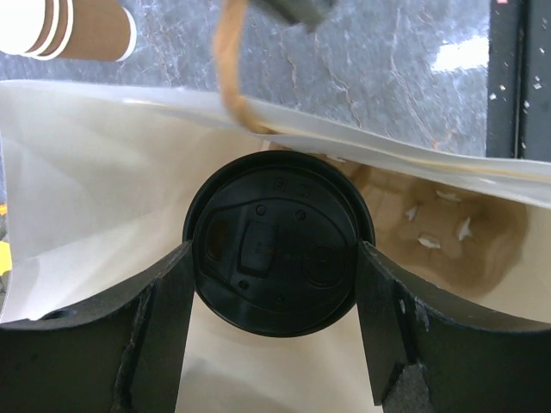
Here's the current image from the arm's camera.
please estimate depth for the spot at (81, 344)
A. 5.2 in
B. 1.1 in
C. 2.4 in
C
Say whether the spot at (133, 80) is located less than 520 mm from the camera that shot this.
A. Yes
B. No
A
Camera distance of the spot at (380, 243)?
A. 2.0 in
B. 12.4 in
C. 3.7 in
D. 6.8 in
B
